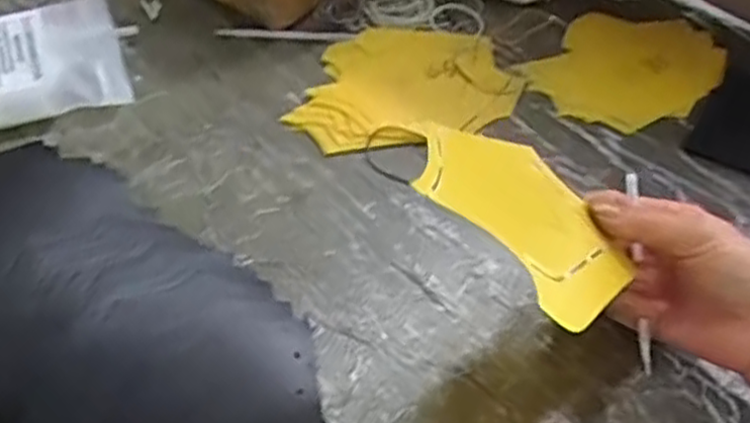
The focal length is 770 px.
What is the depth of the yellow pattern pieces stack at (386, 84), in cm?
55.8
